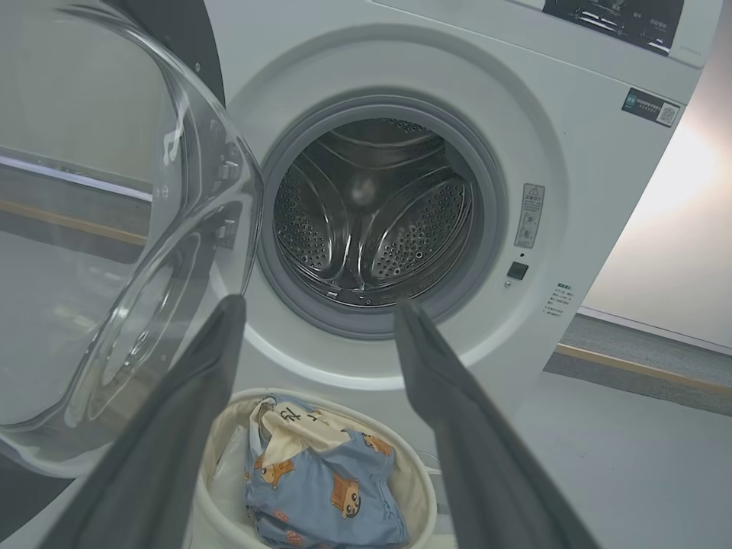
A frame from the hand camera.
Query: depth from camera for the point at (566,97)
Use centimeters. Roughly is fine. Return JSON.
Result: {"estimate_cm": 44}
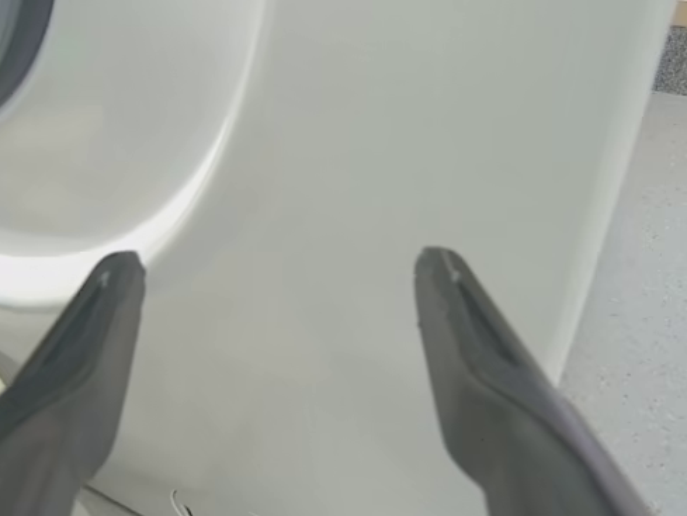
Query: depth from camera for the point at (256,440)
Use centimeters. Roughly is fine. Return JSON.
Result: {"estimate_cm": 27}
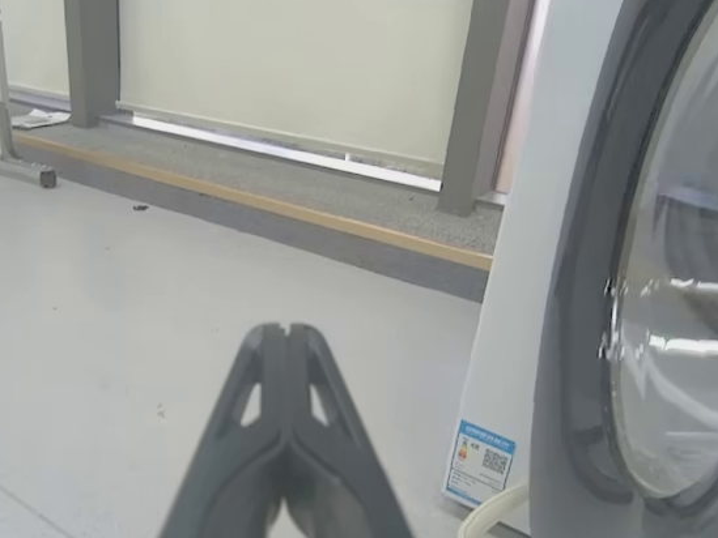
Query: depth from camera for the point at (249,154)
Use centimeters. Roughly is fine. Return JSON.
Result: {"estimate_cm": 200}
